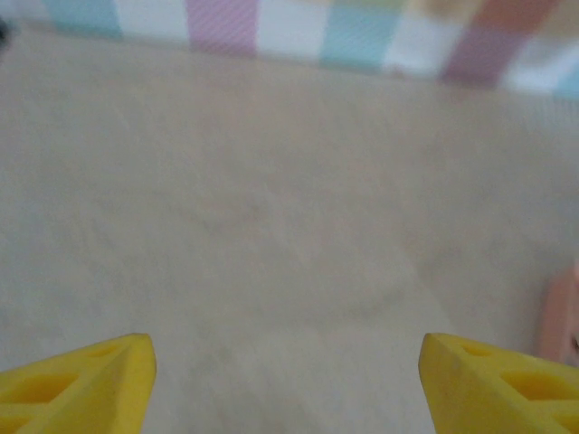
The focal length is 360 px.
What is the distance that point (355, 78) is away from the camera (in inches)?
18.78

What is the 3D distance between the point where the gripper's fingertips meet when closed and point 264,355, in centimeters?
21.6

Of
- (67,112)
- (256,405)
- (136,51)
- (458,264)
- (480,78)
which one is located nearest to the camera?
(256,405)

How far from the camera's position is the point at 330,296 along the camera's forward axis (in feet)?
1.066

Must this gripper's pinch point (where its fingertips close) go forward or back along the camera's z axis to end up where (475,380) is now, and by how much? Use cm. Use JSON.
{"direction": "back", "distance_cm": 2.5}

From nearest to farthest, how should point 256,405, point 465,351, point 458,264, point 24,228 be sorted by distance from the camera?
1. point 465,351
2. point 256,405
3. point 24,228
4. point 458,264

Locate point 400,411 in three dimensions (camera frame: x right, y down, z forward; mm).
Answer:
(94, 157, 285)

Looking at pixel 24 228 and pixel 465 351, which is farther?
pixel 24 228

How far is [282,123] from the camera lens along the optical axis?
42.0 centimetres

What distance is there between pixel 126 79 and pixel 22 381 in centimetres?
43.0

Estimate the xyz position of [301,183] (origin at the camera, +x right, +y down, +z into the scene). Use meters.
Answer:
(0.019, -0.038, 0.381)

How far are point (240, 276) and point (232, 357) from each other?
7.0cm

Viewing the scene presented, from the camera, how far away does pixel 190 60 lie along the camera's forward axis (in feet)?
1.486

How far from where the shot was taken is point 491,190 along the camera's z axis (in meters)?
0.412

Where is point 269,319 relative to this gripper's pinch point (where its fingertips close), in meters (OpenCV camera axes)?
(-0.014, 0.053, 0.215)

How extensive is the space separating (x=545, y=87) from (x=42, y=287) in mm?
683

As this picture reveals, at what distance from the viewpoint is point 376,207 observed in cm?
37.9

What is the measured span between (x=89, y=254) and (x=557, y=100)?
0.637 meters

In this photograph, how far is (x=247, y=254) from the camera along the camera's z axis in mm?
334

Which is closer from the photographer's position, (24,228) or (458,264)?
(24,228)

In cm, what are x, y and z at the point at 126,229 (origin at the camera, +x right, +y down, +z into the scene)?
(-14.8, 1.0, 33.0)

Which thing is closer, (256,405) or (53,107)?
(256,405)

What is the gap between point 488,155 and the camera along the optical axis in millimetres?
439

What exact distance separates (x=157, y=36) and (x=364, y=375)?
47.4 cm

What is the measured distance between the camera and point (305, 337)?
0.304m

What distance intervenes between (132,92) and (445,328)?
1.376ft

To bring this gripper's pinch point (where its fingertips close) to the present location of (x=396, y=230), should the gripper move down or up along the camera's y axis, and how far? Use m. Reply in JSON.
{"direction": "up", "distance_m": 0.023}
